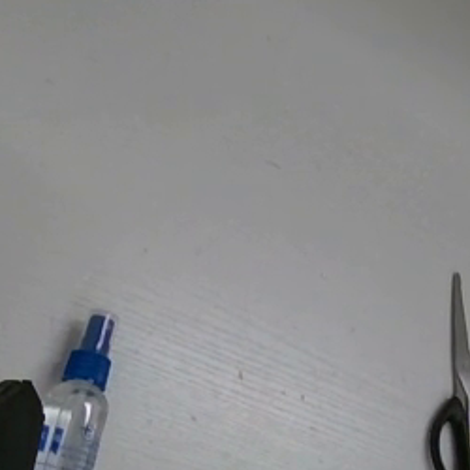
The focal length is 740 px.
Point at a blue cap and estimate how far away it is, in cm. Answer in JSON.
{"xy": [87, 365], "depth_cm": 37.7}
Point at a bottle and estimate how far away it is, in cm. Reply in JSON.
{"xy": [76, 403], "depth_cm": 37.3}
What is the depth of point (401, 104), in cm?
56.7
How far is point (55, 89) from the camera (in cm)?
43.2
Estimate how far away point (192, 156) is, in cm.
46.5
